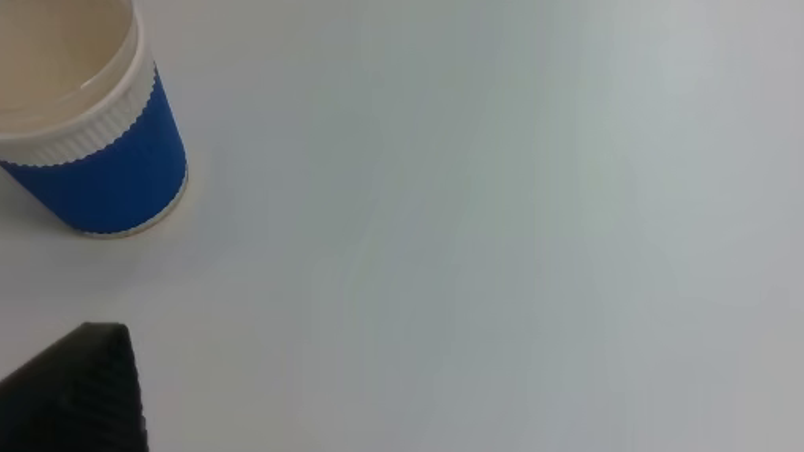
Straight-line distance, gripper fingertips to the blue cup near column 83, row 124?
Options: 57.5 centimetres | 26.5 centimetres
26.5 centimetres
